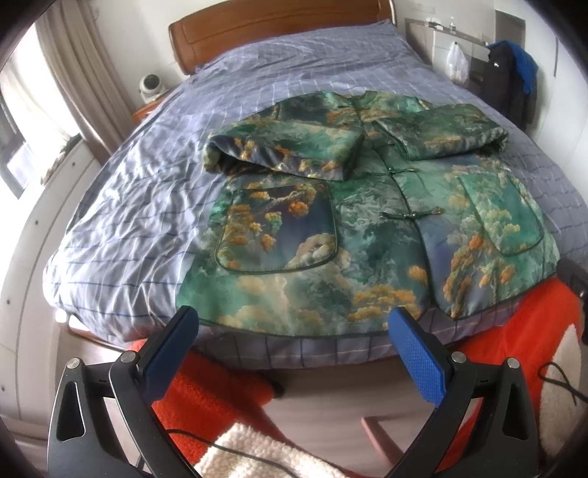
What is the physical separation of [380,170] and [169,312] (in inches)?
14.41

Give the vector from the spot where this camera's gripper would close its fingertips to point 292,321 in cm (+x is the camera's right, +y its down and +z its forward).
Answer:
(0.1, 4.1, 8.2)

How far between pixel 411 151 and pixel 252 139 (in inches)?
10.21

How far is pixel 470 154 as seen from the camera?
11.74 inches

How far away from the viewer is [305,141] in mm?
359

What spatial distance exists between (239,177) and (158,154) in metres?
0.386

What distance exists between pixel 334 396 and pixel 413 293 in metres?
0.586

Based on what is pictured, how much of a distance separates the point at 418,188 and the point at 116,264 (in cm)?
51.2

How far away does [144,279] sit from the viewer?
296mm

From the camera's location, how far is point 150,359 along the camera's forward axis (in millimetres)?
65

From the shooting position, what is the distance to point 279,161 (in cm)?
32.1

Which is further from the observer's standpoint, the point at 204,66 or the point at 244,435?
the point at 204,66

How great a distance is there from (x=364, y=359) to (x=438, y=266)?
0.624ft

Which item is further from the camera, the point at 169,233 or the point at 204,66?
the point at 204,66

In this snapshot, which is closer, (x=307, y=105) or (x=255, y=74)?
(x=307, y=105)

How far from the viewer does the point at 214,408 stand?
202mm

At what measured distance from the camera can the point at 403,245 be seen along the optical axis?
225 mm

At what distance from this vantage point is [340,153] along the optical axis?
31.6 centimetres

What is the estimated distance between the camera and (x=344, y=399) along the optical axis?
0.584 m

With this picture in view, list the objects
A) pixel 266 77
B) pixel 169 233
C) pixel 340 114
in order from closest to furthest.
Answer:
pixel 169 233 → pixel 340 114 → pixel 266 77

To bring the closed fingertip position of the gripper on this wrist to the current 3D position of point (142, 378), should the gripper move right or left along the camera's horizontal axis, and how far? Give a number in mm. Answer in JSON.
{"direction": "left", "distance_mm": 52}

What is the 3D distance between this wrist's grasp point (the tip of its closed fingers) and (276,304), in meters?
0.092

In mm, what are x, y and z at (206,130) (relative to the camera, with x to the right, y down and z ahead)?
(-239, -316, 548)

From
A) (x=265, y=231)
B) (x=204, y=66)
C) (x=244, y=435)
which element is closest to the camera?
(x=244, y=435)

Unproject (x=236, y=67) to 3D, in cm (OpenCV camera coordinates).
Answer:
(-32.2, -102.8, 100.8)

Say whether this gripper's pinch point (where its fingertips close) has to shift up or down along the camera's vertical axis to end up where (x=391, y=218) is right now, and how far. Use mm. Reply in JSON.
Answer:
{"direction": "up", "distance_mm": 64}

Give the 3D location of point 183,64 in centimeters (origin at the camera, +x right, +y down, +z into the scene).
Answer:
(-91.4, -151.9, 130.7)
